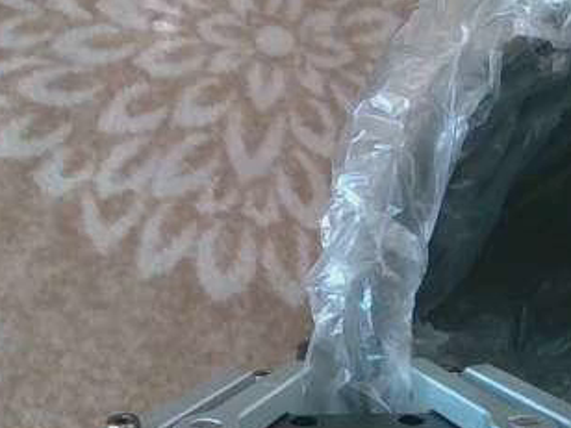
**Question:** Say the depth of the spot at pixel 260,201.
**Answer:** About 20.6 inches.

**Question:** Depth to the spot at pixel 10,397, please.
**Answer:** About 17.4 inches.

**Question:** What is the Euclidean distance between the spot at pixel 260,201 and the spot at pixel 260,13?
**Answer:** About 6.8 inches.

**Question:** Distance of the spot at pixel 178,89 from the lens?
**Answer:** About 21.8 inches.

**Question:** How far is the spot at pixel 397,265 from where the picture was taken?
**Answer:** About 6.2 inches.

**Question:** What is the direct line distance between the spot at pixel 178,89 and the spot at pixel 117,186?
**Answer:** About 3.7 inches.

